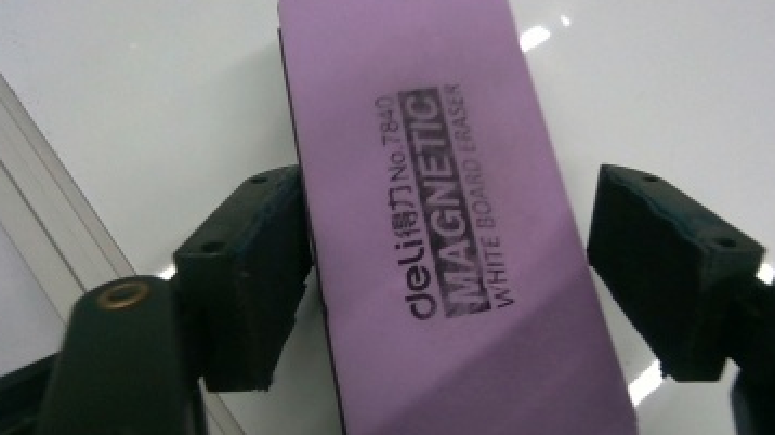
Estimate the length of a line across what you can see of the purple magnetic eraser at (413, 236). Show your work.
Real size ≈ 4.8 cm
Edge pixels: (317, 253), (571, 210)
Size in the image = √((571 − 317)² + (253 − 210)²) = 258 px
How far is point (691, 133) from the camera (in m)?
0.132
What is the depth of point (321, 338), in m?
0.109
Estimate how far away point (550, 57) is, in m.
0.135
